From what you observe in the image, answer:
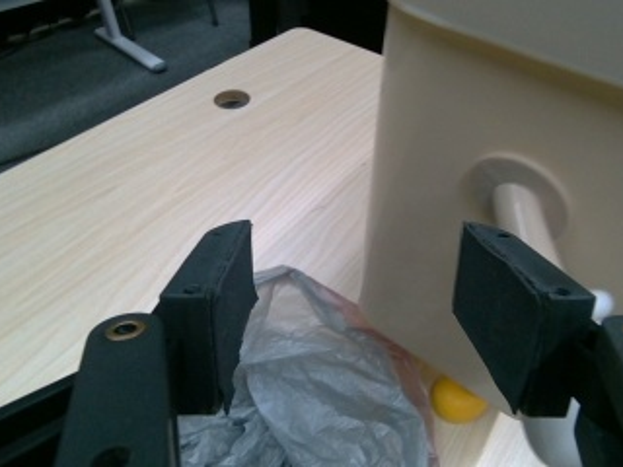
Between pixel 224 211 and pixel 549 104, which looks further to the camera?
pixel 224 211

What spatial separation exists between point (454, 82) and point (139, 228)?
365mm

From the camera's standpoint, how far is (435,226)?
177 mm

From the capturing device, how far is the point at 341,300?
0.973 ft

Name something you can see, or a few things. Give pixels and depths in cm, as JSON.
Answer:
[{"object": "bin wall", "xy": [493, 117], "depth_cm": 12.9}]

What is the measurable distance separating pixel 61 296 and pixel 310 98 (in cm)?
39.3

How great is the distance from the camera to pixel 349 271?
393 millimetres

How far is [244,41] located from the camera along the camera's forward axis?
80.93 inches

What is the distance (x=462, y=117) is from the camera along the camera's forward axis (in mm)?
136

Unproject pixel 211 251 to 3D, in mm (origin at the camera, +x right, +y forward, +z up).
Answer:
(-21, 88, -4)

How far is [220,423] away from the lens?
273mm

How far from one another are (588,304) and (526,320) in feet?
0.03

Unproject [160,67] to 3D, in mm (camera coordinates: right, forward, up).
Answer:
(-650, 1827, 718)

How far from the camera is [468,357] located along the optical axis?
0.23 m

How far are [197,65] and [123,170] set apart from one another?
1.59 metres

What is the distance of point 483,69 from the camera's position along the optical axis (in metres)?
0.12

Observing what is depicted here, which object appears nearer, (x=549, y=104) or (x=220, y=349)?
(x=220, y=349)

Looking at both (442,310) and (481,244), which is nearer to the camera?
(481,244)
